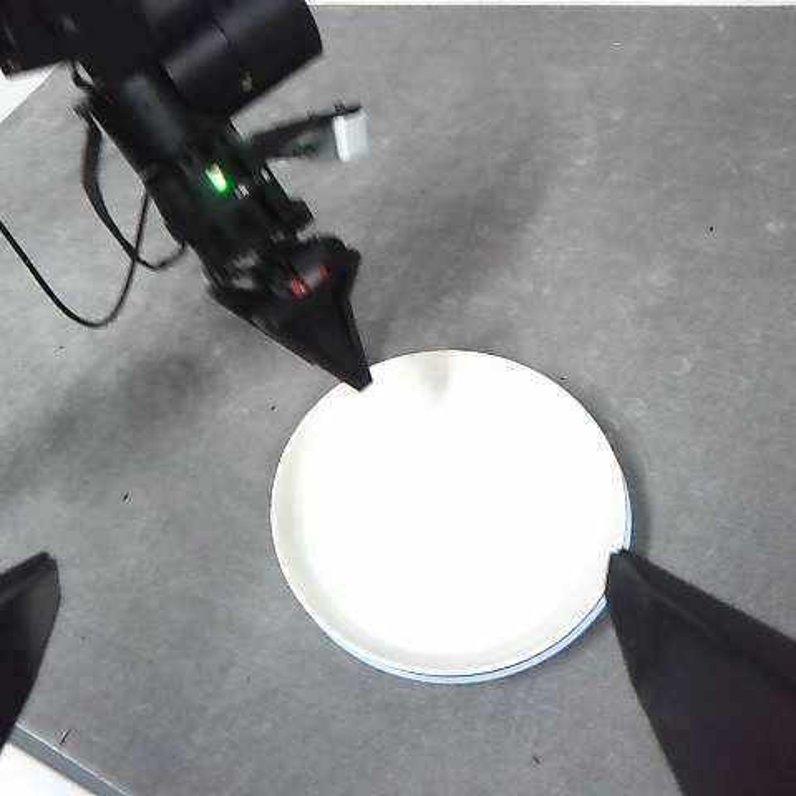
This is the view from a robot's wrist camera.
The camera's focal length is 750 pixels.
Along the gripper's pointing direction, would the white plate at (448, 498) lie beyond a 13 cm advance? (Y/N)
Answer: Y
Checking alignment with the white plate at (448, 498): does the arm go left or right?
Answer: Right
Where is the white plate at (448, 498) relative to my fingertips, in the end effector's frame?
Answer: Right: 7.2 cm / down: 15.3 cm / forward: 30.1 cm
